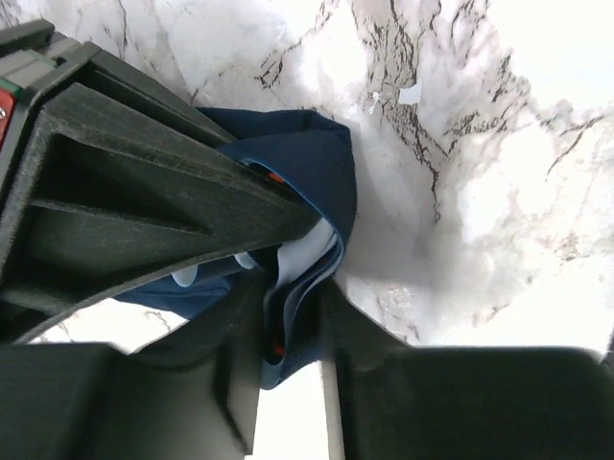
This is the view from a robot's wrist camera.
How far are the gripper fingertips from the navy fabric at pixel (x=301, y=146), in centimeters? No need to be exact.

The gap between the jaw tips and the navy fabric at pixel (x=301, y=146) is about 6 centimeters.

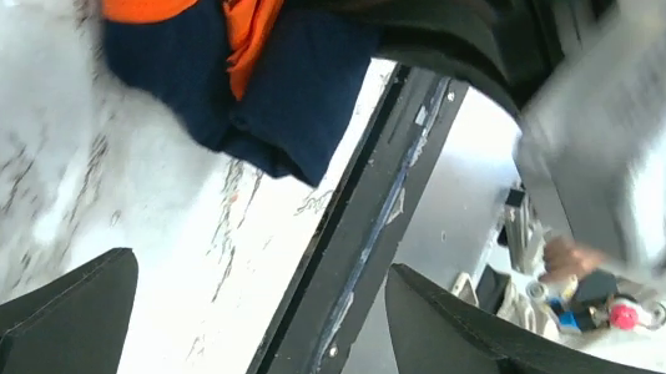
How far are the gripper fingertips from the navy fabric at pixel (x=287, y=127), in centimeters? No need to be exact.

The gap between the jaw tips and the navy fabric at pixel (x=287, y=127) is about 6 centimeters.

